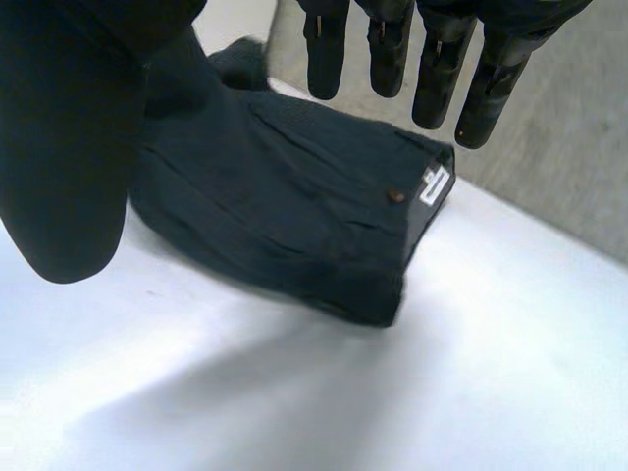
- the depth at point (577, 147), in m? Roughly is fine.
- I'd estimate 0.53 metres.
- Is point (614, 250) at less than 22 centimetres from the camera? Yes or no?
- no
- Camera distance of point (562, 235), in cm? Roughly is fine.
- Looks like 55 centimetres.
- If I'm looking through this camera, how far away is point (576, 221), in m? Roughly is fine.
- 0.55 metres.
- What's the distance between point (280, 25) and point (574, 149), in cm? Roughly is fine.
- About 63 centimetres.
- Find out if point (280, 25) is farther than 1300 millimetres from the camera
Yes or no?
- no
